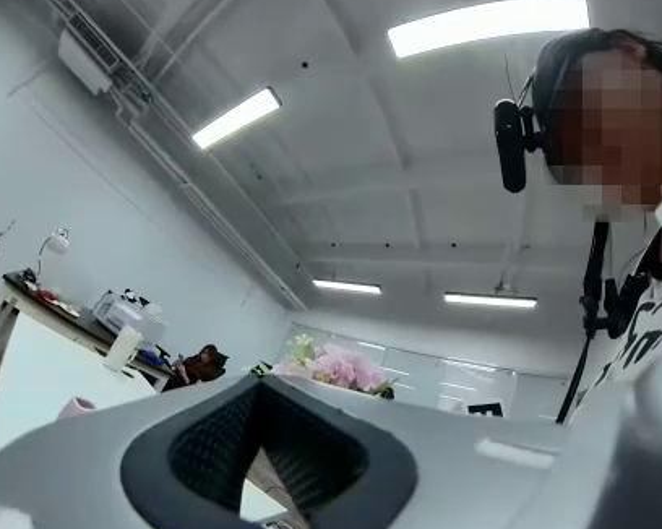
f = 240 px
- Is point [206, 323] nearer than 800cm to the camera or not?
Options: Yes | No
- Yes
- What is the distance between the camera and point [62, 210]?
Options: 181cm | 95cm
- 181cm
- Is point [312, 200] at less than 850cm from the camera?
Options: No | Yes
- Yes
